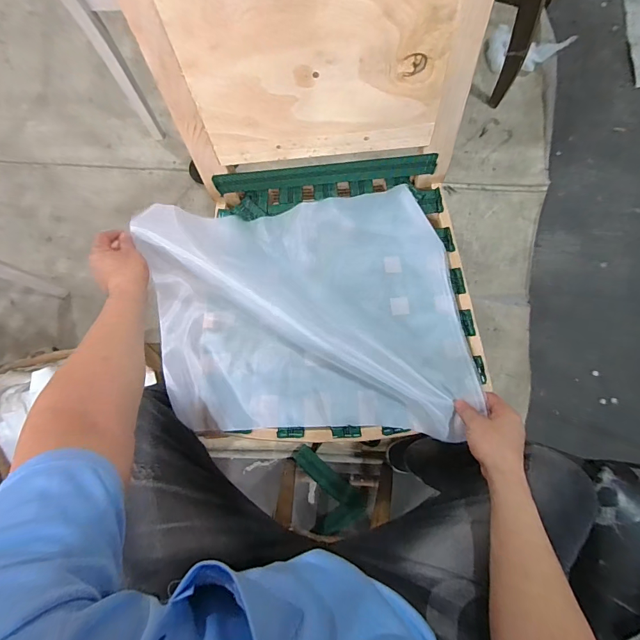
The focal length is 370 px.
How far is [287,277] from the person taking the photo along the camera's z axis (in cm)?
65.9

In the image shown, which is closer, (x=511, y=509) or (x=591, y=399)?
(x=511, y=509)

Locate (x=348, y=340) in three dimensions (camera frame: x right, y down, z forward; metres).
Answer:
(0.050, 0.035, 0.645)

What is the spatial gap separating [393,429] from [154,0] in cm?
63.8

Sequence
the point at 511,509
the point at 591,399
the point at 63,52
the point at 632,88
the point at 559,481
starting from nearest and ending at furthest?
the point at 511,509, the point at 559,481, the point at 591,399, the point at 632,88, the point at 63,52

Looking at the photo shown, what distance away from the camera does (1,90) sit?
4.497 ft

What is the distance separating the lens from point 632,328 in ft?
3.387

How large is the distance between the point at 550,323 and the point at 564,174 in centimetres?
45.4

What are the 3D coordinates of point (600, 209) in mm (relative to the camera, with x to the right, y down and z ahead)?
(836, -329, 1105)

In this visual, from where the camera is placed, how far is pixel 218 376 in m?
0.643

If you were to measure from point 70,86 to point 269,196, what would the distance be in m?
1.042

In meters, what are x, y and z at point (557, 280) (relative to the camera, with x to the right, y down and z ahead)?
(0.735, -0.122, 1.148)

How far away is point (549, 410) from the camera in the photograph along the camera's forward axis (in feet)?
3.315

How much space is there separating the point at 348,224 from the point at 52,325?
0.995 meters

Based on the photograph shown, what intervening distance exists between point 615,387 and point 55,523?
4.131 feet

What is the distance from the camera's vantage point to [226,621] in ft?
0.873

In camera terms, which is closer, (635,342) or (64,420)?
(64,420)

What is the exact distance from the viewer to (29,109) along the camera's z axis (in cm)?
126.7

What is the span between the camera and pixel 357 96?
1.684ft

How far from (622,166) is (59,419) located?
1.476 meters

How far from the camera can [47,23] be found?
1353 mm

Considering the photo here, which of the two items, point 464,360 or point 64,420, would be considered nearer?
point 64,420

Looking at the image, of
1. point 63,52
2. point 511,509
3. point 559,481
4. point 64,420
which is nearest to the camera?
point 64,420
